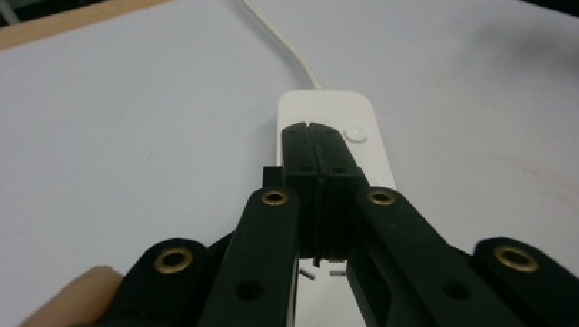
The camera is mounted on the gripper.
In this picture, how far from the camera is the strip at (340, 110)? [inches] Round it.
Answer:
It's 9in away.
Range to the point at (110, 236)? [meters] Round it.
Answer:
It's 0.18m away.
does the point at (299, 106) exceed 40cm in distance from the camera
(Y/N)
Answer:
N
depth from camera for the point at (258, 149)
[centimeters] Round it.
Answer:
That's 23cm.
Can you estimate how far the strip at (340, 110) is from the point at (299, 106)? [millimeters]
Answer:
I'd say 29mm.
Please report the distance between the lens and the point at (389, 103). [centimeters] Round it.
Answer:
Looks like 27cm.
